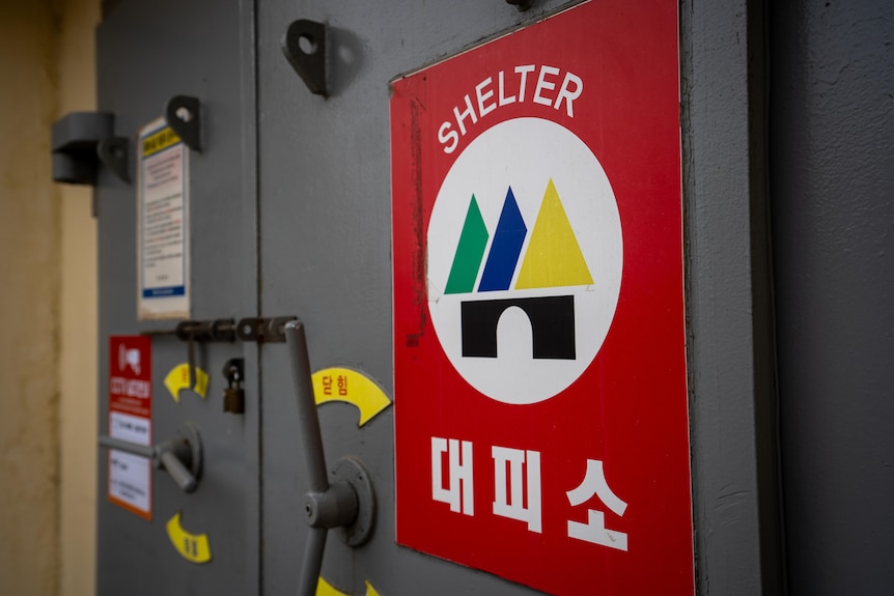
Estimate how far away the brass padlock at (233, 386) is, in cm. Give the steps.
Edge pixels: (233, 358), (233, 413)
Actual span ≈ 8.6 cm
Span in pixels = 413 - 358 = 55 px
Focal length ≈ 680 px
Depth = focal length × actual span / span in pixels = 680 × 8.6 / 55 = 106.3 cm
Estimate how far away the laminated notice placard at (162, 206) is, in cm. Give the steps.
Edge pixels: (163, 117), (162, 318)
Actual span ≈ 38.3 cm
Span in pixels = √((163 - 162)² + (318 - 117)²) = 201 px
Depth = focal length × actual span / span in pixels = 680 × 38.3 / 201 = 129.6 cm
